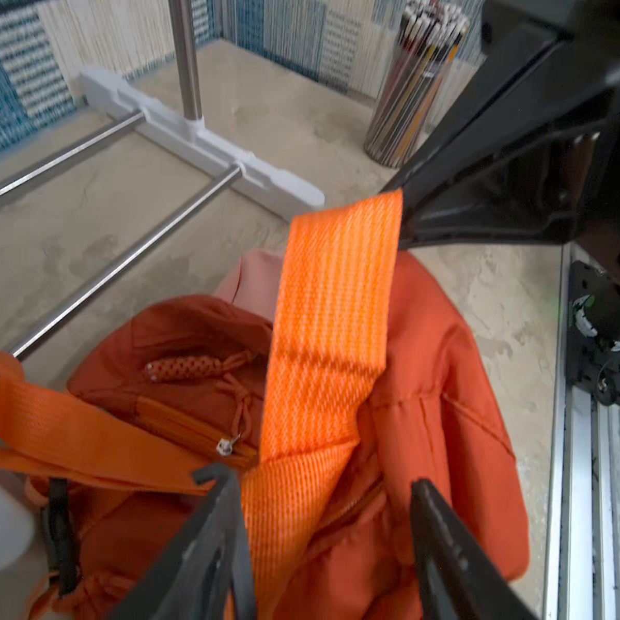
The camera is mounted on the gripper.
1. How far forward must the end effector still travel before its fingertips come level with the strap at (63, 437)? Roughly is fine.
about 4 in
2. left or right to line up w/ the strap at (63, 437)?
left
